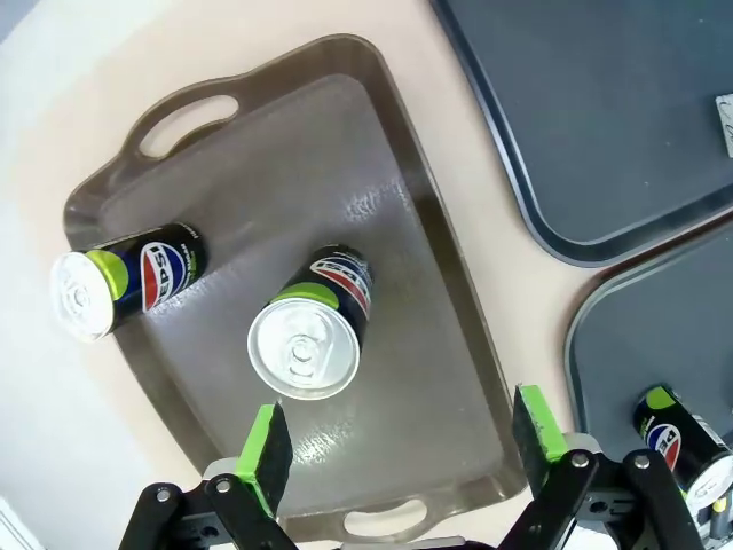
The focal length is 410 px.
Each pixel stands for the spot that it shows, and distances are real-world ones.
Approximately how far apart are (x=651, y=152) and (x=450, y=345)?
21.4 cm

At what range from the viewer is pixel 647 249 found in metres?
0.268

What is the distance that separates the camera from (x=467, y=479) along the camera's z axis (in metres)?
0.352

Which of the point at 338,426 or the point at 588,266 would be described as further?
the point at 338,426

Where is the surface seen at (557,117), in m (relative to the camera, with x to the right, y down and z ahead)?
(0.124, -0.121, 0.245)

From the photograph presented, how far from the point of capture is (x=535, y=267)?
28.5 cm

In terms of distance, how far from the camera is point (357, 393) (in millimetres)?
326

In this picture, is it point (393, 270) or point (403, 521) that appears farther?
point (403, 521)

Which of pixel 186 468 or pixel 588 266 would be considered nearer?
pixel 588 266

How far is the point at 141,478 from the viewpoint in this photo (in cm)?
39.3

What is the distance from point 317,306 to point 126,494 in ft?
1.447

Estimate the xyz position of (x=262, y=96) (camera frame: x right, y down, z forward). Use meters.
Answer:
(-0.074, -0.133, 0.248)

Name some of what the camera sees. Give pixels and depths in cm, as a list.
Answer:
- brown tray (377, 206): 27.5 cm

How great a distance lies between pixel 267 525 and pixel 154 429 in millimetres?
352

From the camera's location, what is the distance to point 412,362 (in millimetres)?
313

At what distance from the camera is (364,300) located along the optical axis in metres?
0.224

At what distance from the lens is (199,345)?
0.321 metres

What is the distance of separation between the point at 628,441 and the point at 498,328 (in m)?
0.193
